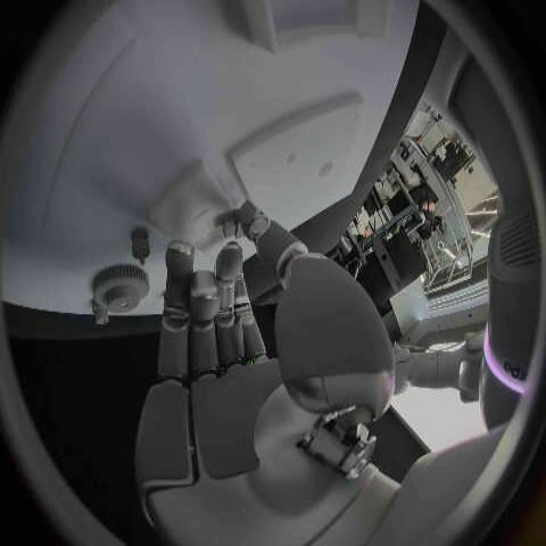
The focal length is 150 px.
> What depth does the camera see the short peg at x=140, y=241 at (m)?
approximately 0.086 metres
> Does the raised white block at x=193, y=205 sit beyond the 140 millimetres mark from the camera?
no
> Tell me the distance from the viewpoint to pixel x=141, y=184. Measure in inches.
approximately 2.6 inches
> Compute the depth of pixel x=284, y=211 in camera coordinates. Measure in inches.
approximately 6.8 inches
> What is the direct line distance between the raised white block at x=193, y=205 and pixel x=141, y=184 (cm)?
approximately 3.8 centimetres
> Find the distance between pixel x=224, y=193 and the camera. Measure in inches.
approximately 4.2 inches
